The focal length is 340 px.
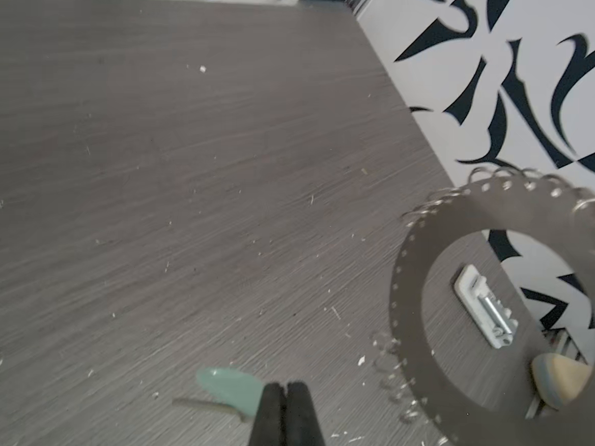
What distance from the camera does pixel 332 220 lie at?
45.4 centimetres

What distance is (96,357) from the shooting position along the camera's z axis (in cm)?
26.8

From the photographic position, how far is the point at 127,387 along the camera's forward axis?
27.2 centimetres

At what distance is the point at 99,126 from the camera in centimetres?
33.2

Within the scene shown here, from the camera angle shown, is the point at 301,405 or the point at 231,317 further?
the point at 231,317

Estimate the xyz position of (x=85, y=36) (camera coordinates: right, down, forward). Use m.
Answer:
(-0.233, -0.191, 0.356)

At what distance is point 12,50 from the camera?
312 mm

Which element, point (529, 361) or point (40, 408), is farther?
point (529, 361)

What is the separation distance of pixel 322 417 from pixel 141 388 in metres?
0.180

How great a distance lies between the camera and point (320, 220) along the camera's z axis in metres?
0.445

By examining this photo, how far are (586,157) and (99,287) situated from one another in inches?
27.38

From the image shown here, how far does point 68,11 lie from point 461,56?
24.42 inches

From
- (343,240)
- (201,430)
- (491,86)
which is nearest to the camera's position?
(201,430)

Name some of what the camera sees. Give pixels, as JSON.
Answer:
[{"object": "keys", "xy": [228, 387]}]

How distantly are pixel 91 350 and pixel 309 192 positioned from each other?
0.290m

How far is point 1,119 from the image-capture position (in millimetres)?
287

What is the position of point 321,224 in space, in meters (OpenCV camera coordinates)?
(0.031, 0.000, 0.443)

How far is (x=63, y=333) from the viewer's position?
261 millimetres
